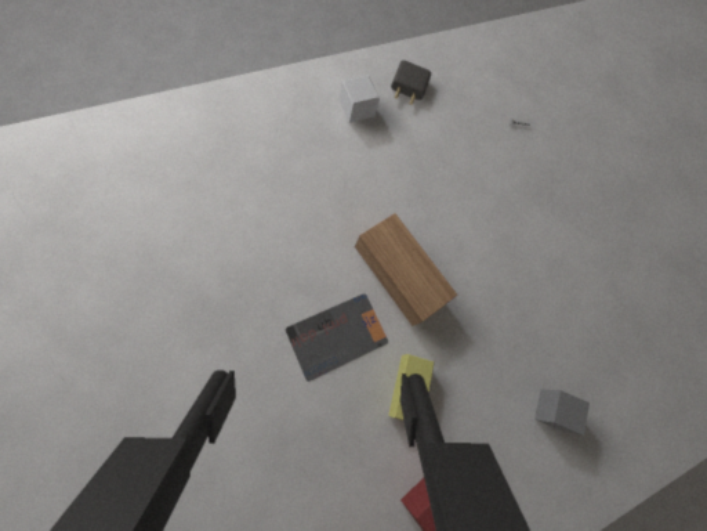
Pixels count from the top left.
The 3D distance between the block @ <405, 270> and the card @ <336, 336> comes to 9.1 cm.
When the card @ <336, 336> and the spot at <553, 40> are compared by camera distance, the farther is the spot at <553, 40>.
The distance between the lens and the spot at <590, 364> is 38.8 cm.
Of the block @ <405, 270> and the plug @ <410, 80>, the more remote from the camera is the plug.
Comparing the spot at <700, 259> and the spot at <214, 231>, the more distant object is the spot at <700, 259>.
